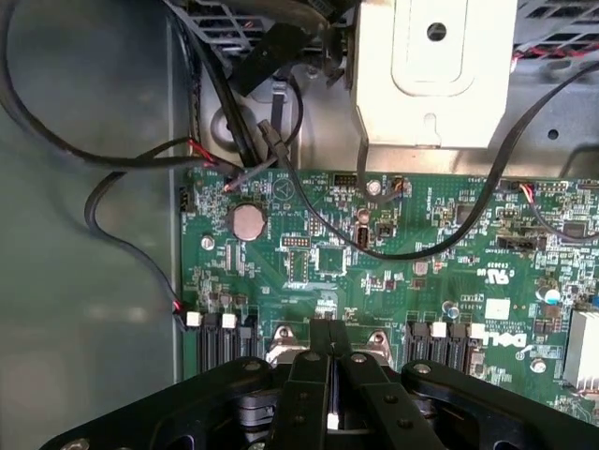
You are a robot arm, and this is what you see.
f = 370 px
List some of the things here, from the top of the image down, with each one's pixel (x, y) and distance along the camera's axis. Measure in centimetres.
- black cable: [292, 81]; 21.5 cm
- black cable: [241, 136]; 21.4 cm
- black cable: [251, 173]; 18.3 cm
- black cable: [93, 201]; 13.0 cm
- silver coin cell battery: [247, 222]; 21.1 cm
- black cable: [565, 237]; 19.0 cm
- green motherboard: [255, 250]; 21.9 cm
- black memory slot: [458, 341]; 20.2 cm
- black memory slot: [417, 341]; 21.3 cm
- black memory slot: [439, 353]; 21.5 cm

